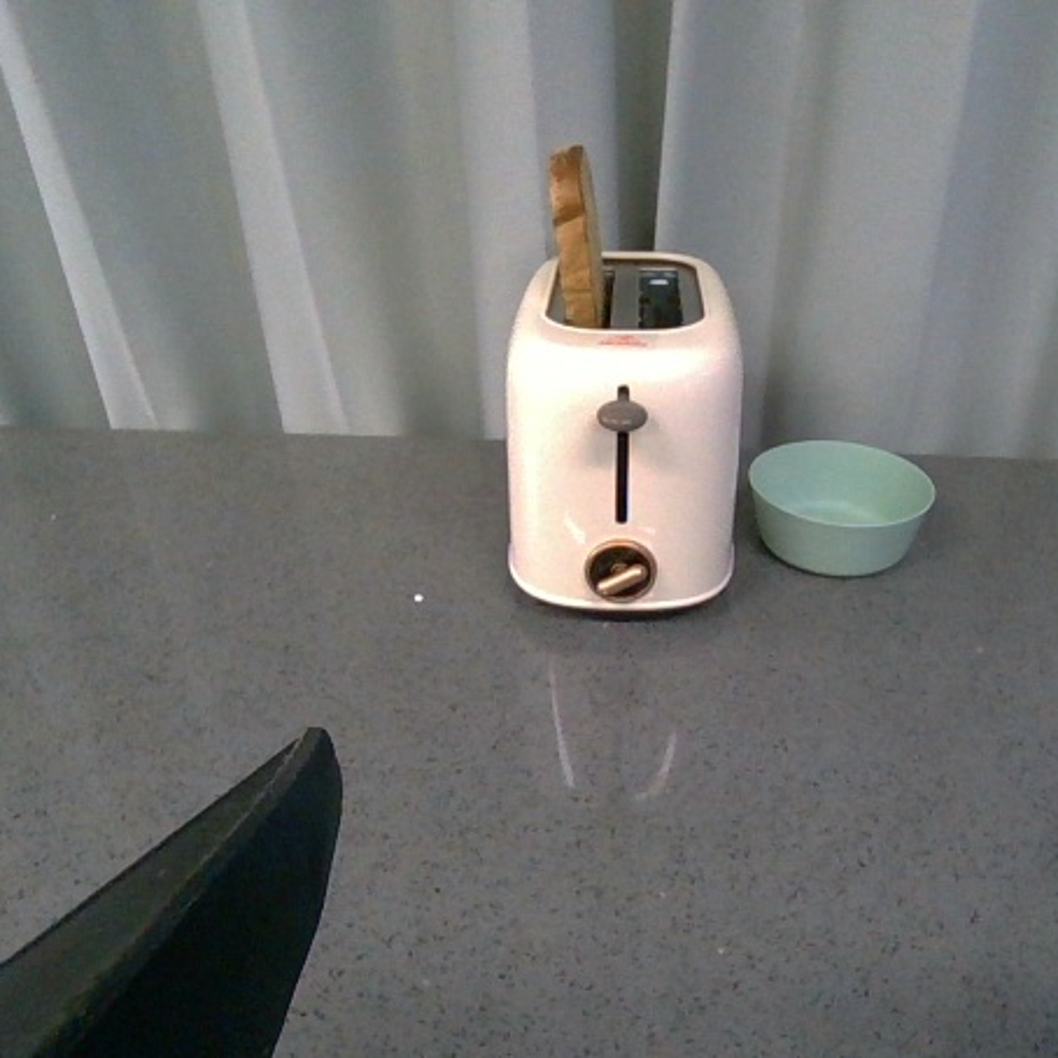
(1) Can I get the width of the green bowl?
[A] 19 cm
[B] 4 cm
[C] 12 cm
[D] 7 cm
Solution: [C] 12 cm
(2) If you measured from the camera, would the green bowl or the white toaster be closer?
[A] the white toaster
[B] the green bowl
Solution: [A] the white toaster
